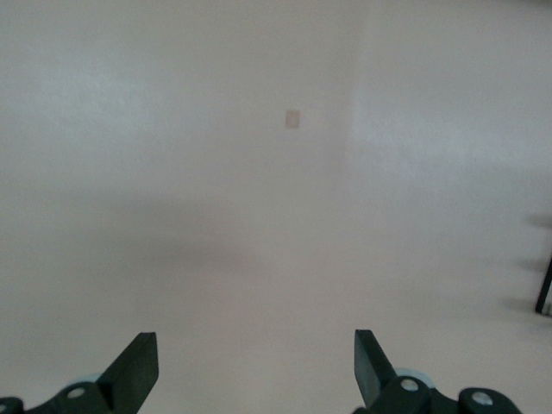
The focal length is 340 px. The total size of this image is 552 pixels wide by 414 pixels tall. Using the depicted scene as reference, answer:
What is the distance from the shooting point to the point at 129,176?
0.590 m

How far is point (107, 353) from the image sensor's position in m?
0.634

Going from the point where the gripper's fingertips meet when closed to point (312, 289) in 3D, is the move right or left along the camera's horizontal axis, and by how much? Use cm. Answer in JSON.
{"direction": "right", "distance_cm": 7.1}

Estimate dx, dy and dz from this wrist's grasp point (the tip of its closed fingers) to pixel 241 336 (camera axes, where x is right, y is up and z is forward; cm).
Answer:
(-5.8, -17.2, 45.5)

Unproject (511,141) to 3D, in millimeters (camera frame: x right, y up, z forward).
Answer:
(391, 116, 556)

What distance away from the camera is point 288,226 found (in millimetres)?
589

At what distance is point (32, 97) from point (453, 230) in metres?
0.771

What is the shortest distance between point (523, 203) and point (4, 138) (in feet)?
2.999

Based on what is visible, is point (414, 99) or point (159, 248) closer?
point (414, 99)

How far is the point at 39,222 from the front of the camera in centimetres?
60.7

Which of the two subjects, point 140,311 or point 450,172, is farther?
point 140,311

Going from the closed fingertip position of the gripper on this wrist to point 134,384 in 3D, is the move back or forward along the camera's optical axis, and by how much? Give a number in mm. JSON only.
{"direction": "back", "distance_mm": 37}

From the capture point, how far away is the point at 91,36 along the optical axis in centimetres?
56.3

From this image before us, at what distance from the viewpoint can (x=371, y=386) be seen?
122 mm

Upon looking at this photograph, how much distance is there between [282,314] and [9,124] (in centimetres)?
59.3

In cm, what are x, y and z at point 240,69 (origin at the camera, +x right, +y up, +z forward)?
(-6.5, 23.7, 56.0)

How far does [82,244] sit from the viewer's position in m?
0.609

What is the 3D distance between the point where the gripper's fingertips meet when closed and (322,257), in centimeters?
43.9

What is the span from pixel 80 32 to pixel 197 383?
663 millimetres

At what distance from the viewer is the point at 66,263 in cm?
61.5

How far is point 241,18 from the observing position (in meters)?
0.549

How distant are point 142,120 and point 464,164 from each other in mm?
556

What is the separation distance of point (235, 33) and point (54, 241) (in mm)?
492

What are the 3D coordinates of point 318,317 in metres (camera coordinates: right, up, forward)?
(0.073, -0.195, 0.608)
